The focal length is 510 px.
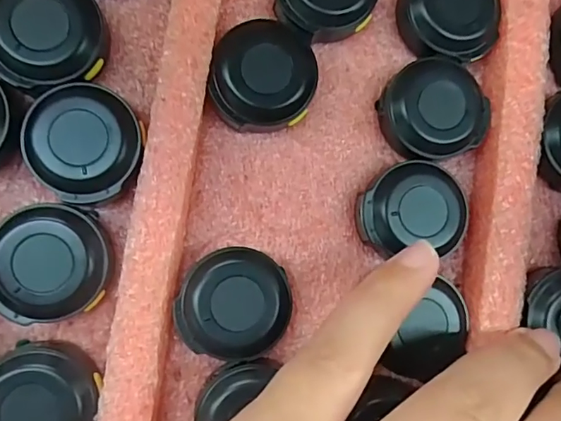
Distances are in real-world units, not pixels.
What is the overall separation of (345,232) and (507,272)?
0.154 ft

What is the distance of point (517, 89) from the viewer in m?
0.149

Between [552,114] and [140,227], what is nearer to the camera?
[140,227]

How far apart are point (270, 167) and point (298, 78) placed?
0.027m

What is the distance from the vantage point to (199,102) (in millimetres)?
136

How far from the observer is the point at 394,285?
0.397 feet

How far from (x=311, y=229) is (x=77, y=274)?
6.5cm

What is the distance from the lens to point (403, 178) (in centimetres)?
14.4

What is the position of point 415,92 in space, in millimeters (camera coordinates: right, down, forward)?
(38, -33, 144)

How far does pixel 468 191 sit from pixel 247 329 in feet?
0.261

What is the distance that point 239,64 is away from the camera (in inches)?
5.42

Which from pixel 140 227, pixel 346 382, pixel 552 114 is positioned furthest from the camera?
pixel 552 114

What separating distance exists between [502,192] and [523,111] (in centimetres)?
2.5

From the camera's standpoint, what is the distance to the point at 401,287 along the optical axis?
0.121 meters

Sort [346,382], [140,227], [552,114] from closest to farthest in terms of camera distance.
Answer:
[346,382], [140,227], [552,114]

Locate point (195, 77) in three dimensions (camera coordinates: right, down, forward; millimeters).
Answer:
(-23, -35, 135)

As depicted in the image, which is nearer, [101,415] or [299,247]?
[101,415]

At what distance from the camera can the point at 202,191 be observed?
145 millimetres

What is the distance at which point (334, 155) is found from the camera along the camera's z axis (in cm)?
15.2

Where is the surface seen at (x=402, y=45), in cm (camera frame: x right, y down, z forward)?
(3.7, -5.1, 15.6)

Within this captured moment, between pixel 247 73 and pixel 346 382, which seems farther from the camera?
pixel 247 73

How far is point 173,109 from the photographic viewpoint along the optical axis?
5.27 inches

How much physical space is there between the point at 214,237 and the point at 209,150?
25mm
